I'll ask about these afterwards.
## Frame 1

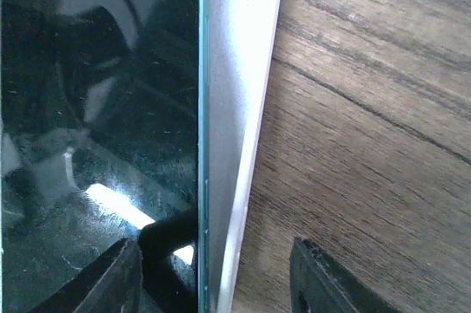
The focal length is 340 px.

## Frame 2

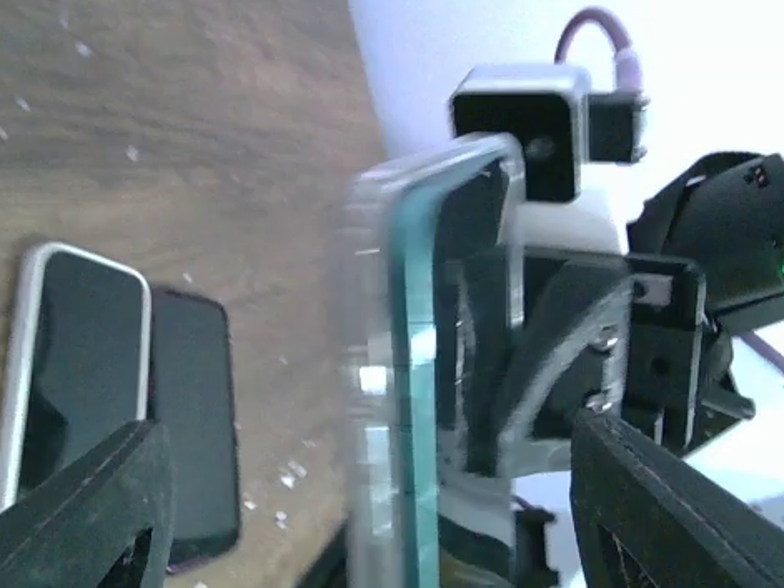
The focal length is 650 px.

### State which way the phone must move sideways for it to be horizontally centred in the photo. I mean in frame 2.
right

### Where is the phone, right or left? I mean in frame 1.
left

